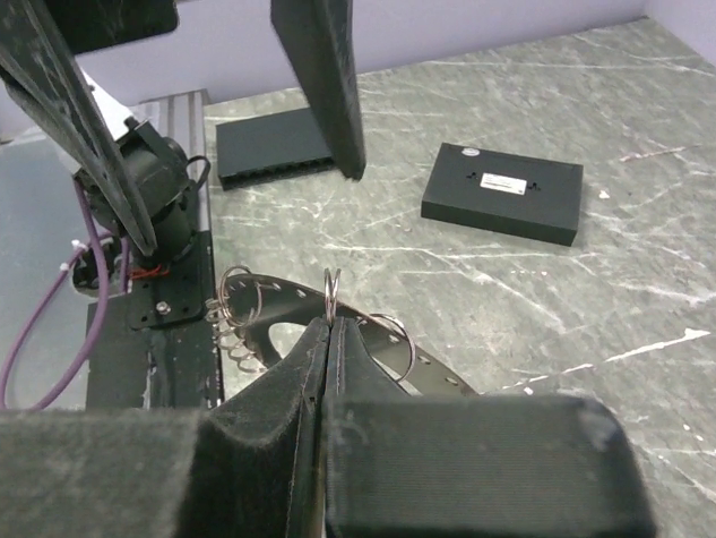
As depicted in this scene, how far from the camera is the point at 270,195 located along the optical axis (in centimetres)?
57.8

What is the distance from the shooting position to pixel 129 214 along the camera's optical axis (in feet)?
0.45

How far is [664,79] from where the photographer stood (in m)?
0.66

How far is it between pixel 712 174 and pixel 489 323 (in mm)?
333

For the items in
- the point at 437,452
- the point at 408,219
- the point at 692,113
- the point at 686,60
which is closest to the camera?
the point at 437,452

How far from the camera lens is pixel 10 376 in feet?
1.48

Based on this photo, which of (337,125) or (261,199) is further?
(261,199)

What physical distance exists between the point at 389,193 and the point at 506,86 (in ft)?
0.85

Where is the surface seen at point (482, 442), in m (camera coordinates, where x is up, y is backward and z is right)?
(-0.011, -0.032, 0.008)

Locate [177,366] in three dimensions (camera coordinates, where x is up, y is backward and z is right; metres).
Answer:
(-0.089, -0.448, -0.166)

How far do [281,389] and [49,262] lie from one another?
55.1 cm

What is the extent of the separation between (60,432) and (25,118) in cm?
80.5

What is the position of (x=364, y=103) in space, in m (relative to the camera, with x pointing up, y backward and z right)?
(0.227, -0.673, 0.009)

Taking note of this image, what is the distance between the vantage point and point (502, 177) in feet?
1.76

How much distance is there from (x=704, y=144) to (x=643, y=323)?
286 mm

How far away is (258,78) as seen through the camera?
715 mm

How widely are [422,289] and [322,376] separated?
393 mm

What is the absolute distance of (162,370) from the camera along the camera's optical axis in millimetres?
446

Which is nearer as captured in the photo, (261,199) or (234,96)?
(261,199)

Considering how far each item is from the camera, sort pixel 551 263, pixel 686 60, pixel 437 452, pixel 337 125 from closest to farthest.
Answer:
pixel 437 452
pixel 337 125
pixel 551 263
pixel 686 60

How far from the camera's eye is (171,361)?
1.480 feet

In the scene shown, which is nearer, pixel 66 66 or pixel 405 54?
pixel 66 66

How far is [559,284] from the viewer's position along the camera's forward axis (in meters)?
0.48
